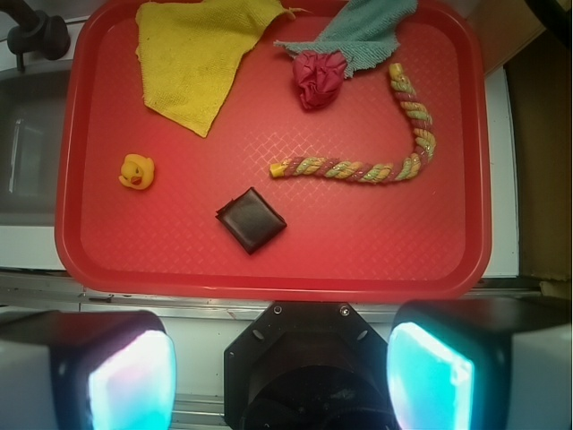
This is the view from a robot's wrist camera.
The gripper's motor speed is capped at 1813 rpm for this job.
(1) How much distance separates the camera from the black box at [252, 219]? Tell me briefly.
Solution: Relative to the camera, the black box at [252, 219] sits at a depth of 0.261 m.
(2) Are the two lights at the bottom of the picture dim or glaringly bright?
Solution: Glaringly bright
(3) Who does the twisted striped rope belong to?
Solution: I can't tell from the photo who owns the rope.
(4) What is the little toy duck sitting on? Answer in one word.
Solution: Tray
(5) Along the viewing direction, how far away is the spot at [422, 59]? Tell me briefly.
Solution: The estimated depth of the spot at [422, 59] from the camera is 0.292 m.
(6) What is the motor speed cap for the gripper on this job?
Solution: 1813 rpm
